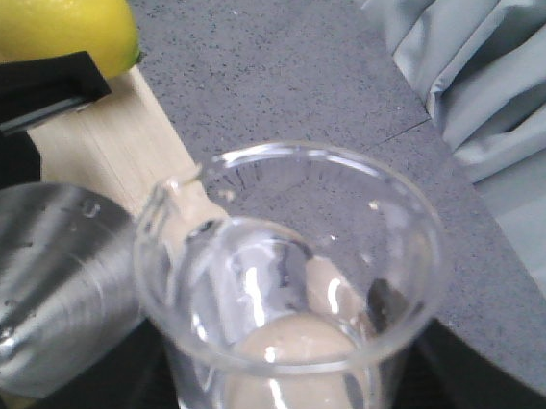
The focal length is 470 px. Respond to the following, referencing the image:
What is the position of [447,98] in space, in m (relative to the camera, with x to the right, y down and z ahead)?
(0.188, -0.115, 0.501)

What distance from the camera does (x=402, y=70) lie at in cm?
51.4

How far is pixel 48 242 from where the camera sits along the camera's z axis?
110 millimetres

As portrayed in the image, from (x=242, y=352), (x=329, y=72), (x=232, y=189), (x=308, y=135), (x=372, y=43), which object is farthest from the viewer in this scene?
(x=372, y=43)

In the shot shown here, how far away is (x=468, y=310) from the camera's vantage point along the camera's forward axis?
408 millimetres

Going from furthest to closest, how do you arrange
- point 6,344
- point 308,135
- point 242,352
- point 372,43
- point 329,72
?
point 372,43, point 329,72, point 308,135, point 6,344, point 242,352

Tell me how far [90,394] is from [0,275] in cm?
4.8

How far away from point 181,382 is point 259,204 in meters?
0.058

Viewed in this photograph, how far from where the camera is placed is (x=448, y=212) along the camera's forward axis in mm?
454

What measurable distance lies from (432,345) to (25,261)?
0.288 ft

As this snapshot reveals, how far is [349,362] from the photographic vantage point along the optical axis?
6.6 cm

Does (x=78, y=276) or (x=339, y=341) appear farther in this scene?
(x=78, y=276)

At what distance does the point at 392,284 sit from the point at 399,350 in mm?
37

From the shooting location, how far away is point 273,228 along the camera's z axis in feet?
0.361

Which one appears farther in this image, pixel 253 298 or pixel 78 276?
pixel 78 276

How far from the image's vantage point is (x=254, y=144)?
1.111ft

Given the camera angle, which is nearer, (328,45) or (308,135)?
(308,135)

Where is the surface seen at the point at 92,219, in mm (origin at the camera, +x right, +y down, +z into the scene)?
(-42, 3, 113)

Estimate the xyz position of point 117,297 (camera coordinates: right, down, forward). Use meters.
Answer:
(-0.036, 0.022, 0.113)

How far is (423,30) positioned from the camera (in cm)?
49.0

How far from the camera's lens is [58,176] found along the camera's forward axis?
0.229m

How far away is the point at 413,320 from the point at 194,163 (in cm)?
22.1
